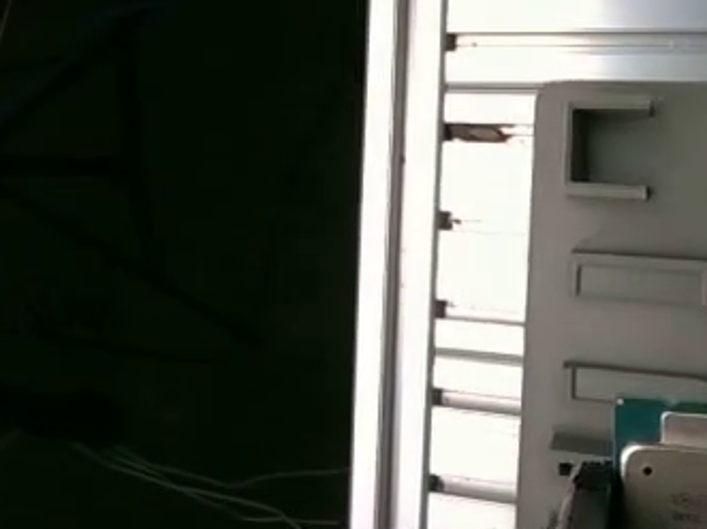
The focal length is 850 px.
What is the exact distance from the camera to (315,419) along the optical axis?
4.179 feet

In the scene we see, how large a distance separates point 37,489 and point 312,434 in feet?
1.69

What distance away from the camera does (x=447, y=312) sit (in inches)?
15.19

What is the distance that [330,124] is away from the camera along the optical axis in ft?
4.02

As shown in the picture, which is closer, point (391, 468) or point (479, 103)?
point (479, 103)

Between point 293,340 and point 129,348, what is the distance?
0.937ft

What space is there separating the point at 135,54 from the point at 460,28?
3.453 ft

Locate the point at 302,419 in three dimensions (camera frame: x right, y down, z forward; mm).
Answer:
(-75, 226, 1281)

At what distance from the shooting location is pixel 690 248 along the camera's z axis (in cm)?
33.8

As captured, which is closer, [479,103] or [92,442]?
[479,103]

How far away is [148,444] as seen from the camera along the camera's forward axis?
137.7 centimetres

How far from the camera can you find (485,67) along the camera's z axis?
1.196 feet

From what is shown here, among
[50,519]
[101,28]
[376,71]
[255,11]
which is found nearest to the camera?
[376,71]

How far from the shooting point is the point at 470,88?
36.9 centimetres

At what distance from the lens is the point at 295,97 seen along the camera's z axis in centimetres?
123.7

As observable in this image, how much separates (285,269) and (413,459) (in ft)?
2.92

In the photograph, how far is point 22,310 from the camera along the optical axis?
1435mm

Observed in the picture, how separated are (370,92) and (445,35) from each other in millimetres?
42

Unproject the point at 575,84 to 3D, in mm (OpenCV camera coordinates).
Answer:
(94, -76, 348)

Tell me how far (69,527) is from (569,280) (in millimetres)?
1305

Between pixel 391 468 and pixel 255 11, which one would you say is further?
pixel 255 11

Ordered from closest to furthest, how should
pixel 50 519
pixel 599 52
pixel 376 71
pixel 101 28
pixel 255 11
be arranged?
pixel 599 52 < pixel 376 71 < pixel 255 11 < pixel 101 28 < pixel 50 519

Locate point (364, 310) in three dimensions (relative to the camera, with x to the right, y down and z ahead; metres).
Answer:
(0.005, 0.020, 0.389)
